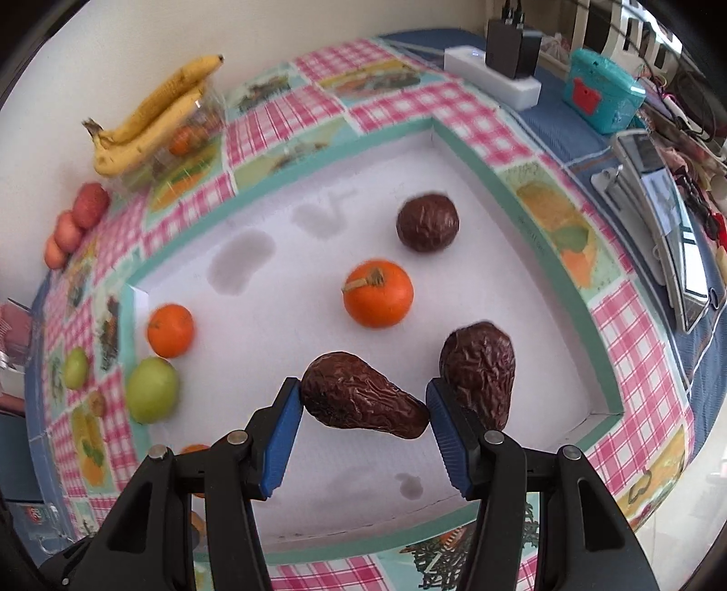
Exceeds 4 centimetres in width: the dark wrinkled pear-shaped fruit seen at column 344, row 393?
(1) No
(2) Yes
(1)

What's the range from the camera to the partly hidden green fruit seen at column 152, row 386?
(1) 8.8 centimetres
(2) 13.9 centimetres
(2)

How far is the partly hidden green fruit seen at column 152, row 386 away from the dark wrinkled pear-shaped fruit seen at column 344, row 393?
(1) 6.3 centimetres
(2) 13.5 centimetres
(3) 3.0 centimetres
(2)

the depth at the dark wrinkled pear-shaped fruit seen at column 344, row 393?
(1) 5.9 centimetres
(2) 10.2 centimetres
(2)

